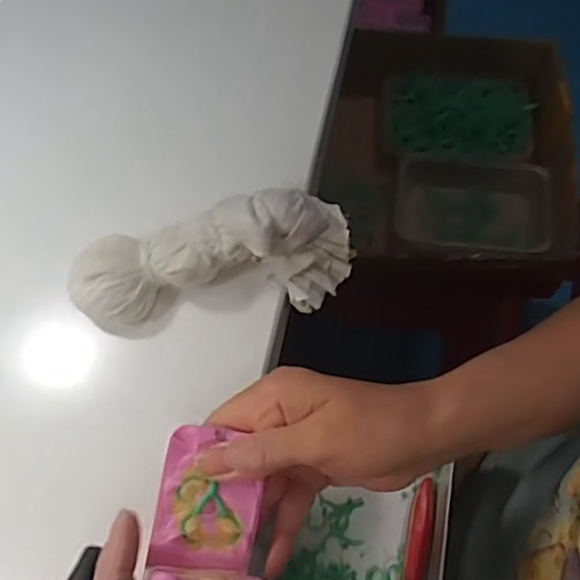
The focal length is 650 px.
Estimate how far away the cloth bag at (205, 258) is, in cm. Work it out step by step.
Edges: (67, 279), (350, 243)
Physical span ≈ 16.4 cm
Apparent span = √((350 - 67)² + (279 - 243)²) = 285 px
Distance = focal length × physical span / apparent span = 650 × 16.4 / 285 = 37.4 cm
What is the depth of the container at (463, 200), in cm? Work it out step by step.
Edges: (394, 203), (552, 216)
Physical span ≈ 17.2 cm
Apparent span = √((552 - 394)² + (216 - 203)²) = 159 px
Distance = focal length × physical span / apparent span = 650 × 17.2 / 159 = 70.3 cm
